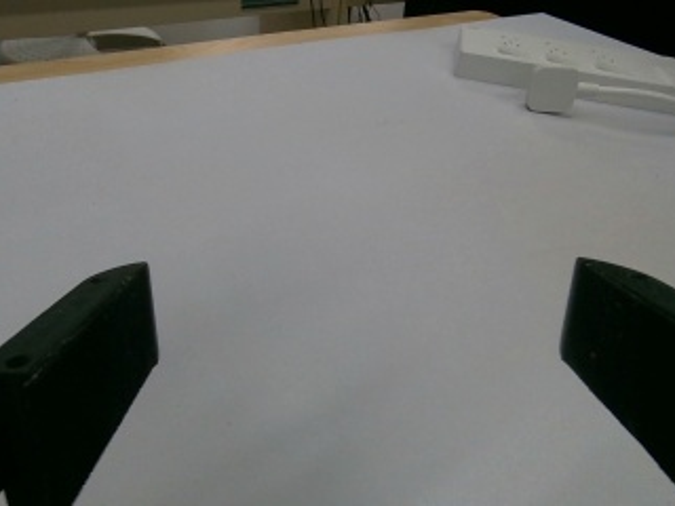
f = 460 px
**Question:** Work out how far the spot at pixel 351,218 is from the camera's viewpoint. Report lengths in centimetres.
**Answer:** 26.1

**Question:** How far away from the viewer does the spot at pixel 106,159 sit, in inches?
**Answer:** 10.9

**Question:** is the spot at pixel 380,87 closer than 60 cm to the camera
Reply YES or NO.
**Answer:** YES

